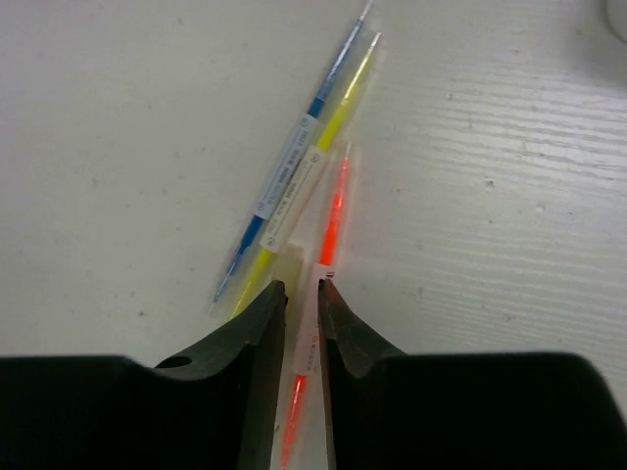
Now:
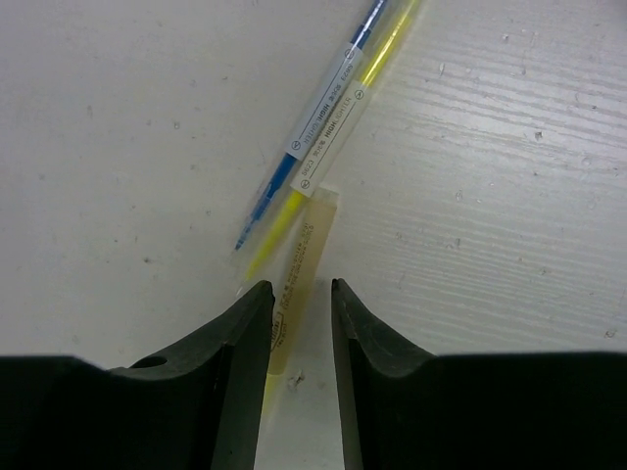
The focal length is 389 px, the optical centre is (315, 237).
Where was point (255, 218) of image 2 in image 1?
[229, 274]
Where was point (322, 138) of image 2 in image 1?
[284, 199]
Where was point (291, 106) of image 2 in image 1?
[260, 170]
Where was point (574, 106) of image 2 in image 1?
[522, 154]
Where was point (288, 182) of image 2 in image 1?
[257, 240]
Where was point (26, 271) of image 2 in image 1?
[41, 326]
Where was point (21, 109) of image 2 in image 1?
[40, 184]
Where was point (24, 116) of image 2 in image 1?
[43, 190]
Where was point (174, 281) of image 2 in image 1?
[164, 333]
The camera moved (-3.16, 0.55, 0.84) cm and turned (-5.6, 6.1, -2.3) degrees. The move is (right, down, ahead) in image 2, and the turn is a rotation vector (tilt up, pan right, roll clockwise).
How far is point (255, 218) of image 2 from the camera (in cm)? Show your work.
Same point in image 1: (229, 274)
Lens distortion: small
Corrected for the turn = (229, 274) rotated by (5.6, -6.1, 2.3) degrees = (184, 232)
Disparity in x = 184 - 255 = -71 px
Pixels from centre = 184 - 315 = -131 px
Depth = (focal length * move right - pixels from centre * move ahead) / disparity = (389 * (-3.16) - (-131) * 0.84) / (-71) = (-1229.24 - (-110.04)) / (-71) = -1119.2 / (-71) = 15.8 cm
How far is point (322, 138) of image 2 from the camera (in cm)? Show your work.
Same point in image 1: (284, 199)
Lens distortion: small
Corrected for the turn = (284, 199) rotated by (5.6, -6.1, 2.3) degrees = (243, 157)
Disparity in x = 243 - 322 = -79 px
Pixels from centre = 243 - 315 = -72 px
Depth = (focal length * move right - pixels from centre * move ahead) / disparity = (389 * (-3.16) - (-72) * 0.84) / (-79) = (-1229.24 - (-60.48)) / (-79) = -1168.76 / (-79) = 14.8 cm
